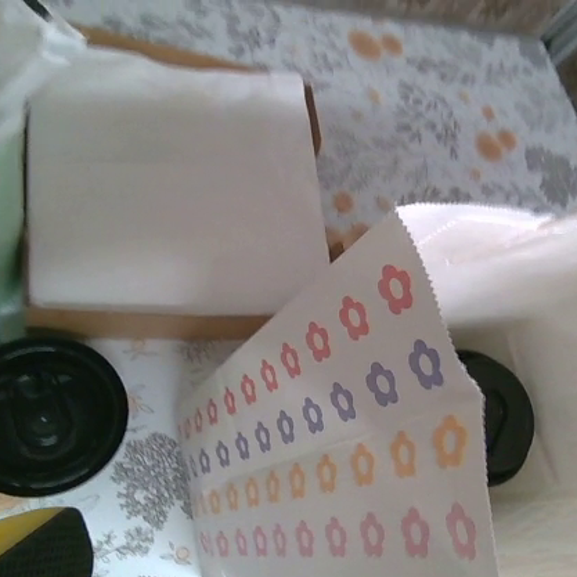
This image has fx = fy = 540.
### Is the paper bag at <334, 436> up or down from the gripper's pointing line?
You'd move down.

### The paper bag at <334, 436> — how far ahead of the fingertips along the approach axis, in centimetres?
The paper bag at <334, 436> is 7.3 cm ahead.

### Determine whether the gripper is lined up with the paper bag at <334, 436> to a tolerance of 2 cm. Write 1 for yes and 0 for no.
0

